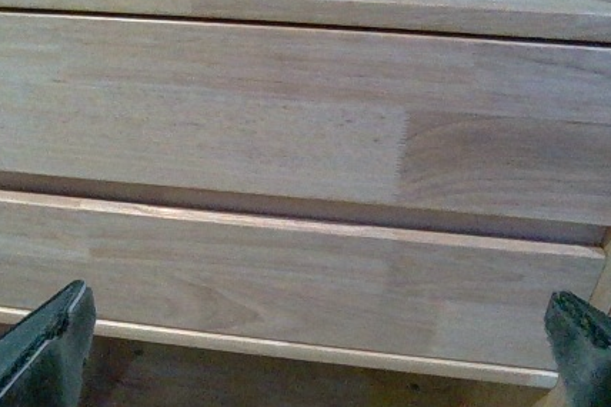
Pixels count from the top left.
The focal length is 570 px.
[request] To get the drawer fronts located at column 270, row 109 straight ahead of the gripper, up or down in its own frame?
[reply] It's down in the gripper's frame.
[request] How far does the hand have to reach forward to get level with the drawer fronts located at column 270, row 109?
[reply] 29.5 cm from the fingertips.
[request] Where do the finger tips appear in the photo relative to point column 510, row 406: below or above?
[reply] In the photo, the finger tips are above point column 510, row 406.
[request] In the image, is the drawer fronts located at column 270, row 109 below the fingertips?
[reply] No.
